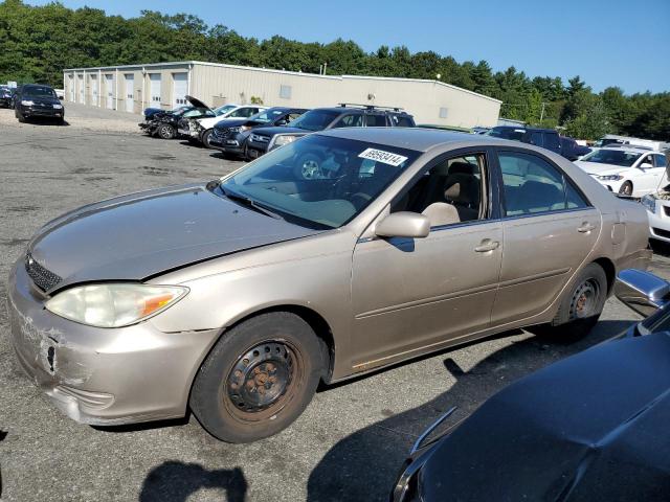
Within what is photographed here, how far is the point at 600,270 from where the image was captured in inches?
177

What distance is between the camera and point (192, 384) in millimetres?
2578

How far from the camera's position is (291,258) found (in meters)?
2.78

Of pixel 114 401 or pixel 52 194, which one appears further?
pixel 52 194

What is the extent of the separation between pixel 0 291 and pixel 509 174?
4.08 meters

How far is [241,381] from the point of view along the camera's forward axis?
2.72 meters

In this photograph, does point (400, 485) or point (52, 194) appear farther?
point (52, 194)

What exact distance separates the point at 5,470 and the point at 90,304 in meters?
0.83

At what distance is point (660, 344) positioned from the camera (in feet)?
6.50

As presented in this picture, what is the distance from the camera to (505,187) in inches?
152

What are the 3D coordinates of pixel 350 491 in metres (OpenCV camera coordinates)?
(0.07, 1.13, 2.56)

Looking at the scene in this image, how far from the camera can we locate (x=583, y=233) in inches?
166

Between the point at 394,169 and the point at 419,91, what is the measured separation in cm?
4400

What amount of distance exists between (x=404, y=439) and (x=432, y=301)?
84 centimetres

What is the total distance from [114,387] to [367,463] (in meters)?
1.29

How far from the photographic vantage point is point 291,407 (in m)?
2.95

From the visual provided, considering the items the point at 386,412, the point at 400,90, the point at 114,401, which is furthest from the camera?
the point at 400,90

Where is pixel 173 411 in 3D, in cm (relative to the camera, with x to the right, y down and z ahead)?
(-76, 75, 255)

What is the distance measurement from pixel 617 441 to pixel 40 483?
7.62ft

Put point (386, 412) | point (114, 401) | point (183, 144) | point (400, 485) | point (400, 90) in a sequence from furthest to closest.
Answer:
point (400, 90), point (183, 144), point (386, 412), point (114, 401), point (400, 485)

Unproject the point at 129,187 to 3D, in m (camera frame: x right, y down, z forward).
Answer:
(-3.74, -1.15, 9.91)

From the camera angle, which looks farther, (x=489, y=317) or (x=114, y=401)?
(x=489, y=317)

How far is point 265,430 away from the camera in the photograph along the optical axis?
113 inches
